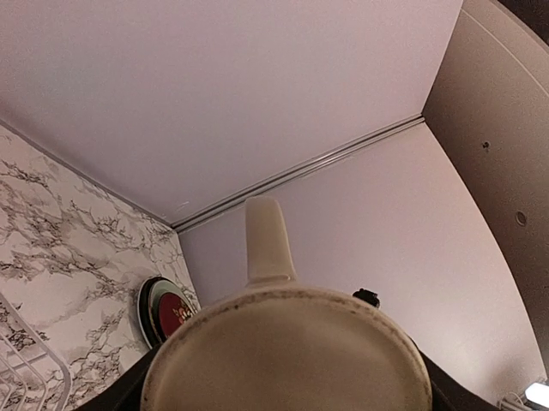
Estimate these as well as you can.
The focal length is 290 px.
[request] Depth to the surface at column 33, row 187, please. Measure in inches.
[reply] About 13.6 inches.
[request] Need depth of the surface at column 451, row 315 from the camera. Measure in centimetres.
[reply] About 71.4 centimetres.
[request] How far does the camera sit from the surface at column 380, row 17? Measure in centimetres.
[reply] About 47.4 centimetres.
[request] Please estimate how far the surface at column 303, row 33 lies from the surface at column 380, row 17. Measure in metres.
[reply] About 0.175 metres.
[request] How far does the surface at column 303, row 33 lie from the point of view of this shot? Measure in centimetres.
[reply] About 46.2 centimetres.
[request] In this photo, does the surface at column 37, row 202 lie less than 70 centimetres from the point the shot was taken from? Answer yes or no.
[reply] Yes.
